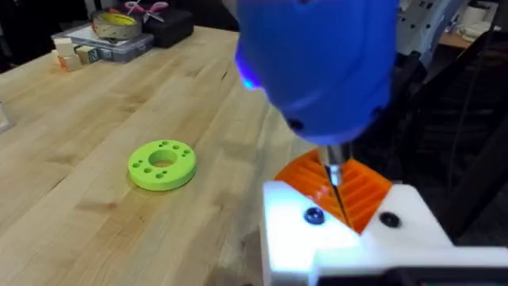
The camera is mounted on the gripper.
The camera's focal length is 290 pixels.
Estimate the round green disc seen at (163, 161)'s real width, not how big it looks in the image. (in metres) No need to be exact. 0.08 metres.
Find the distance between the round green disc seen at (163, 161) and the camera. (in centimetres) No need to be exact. 41 centimetres.
